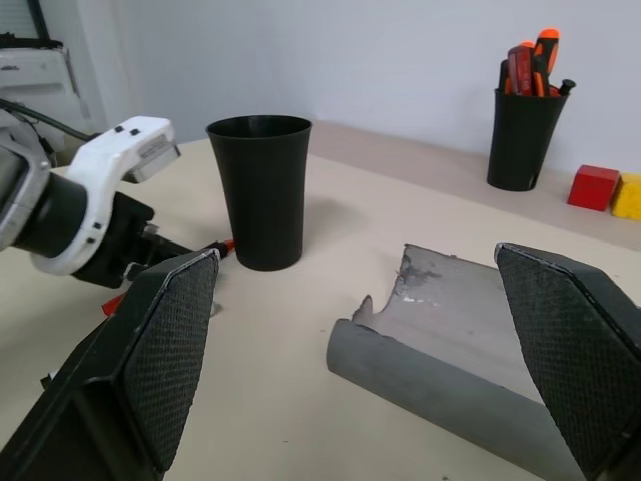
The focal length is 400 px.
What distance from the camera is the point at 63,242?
0.715ft

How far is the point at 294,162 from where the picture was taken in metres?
0.287

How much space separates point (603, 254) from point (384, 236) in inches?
7.78

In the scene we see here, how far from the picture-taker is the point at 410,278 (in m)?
0.304

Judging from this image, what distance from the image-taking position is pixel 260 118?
33.9 cm

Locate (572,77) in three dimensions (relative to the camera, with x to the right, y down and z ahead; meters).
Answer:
(0.333, -0.206, 0.504)

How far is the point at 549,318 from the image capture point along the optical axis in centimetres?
7.9

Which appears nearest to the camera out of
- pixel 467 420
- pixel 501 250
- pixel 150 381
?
pixel 150 381

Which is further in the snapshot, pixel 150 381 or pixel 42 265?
pixel 42 265

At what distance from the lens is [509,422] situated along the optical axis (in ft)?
0.589

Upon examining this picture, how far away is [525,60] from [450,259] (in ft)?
0.903

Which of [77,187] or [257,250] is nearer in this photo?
[77,187]

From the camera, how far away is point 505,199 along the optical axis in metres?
0.467

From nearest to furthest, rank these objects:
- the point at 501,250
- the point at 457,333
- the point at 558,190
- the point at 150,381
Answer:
the point at 150,381
the point at 501,250
the point at 457,333
the point at 558,190

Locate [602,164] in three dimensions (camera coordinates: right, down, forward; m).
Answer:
(0.380, -0.096, 0.515)

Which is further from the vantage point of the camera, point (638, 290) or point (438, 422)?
point (638, 290)

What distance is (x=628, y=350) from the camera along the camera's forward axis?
60 millimetres

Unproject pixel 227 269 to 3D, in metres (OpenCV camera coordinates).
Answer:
(-0.073, 0.026, 0.332)

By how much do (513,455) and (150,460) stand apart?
178mm

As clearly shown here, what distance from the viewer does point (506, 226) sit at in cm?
40.2

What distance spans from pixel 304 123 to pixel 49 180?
184 mm

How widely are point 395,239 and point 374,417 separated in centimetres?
19.7

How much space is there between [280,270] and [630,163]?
0.476 metres
